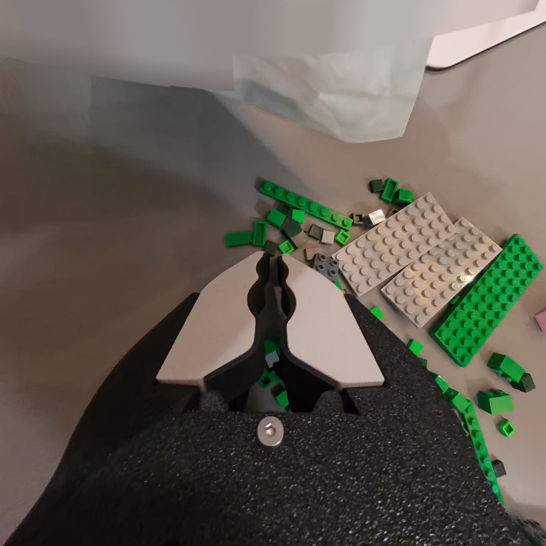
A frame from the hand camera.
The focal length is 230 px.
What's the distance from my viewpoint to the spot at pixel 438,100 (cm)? I'd say 17.0 centimetres.
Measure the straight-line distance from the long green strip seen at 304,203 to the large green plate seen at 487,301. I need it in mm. roughly 138 millimetres
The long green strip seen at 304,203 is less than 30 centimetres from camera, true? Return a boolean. True
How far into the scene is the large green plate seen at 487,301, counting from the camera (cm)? I'd say 15.2 centimetres.
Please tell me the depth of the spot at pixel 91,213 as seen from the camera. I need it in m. It's 0.137 metres away.
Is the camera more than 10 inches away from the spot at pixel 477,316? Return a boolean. False
